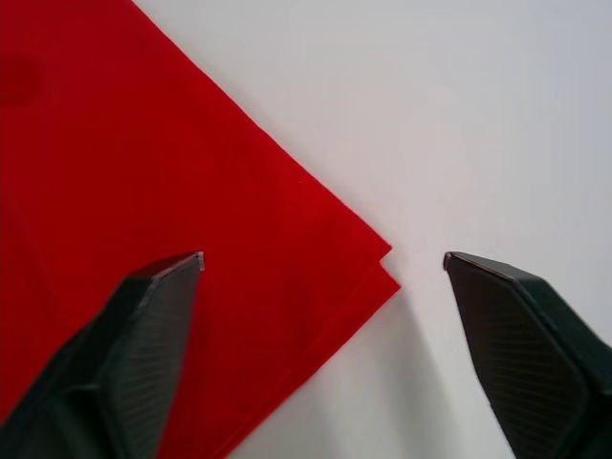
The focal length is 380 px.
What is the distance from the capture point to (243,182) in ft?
0.462

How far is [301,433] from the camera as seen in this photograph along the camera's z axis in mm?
117

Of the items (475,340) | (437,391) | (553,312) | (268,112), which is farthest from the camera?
(268,112)

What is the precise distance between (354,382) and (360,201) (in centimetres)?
6.5

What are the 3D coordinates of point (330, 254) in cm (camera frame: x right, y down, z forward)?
(0.8, 1.0, 13.0)

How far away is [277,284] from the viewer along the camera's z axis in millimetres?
124

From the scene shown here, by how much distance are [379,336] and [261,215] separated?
0.190 feet

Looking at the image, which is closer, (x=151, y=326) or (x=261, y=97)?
(x=151, y=326)

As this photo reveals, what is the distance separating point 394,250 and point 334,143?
0.052 meters

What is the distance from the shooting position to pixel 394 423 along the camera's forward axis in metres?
0.117

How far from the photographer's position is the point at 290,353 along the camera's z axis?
4.70 inches

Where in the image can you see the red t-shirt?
(142, 191)

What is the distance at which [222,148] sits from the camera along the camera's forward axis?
14.9cm

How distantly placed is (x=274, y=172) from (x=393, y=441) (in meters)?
0.100

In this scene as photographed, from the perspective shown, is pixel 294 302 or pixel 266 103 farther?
pixel 266 103

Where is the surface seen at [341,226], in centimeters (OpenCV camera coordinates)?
(1.3, 0.0, 13.4)

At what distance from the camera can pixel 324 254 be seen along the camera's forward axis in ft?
0.424

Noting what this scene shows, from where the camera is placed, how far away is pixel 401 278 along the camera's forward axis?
13.1cm
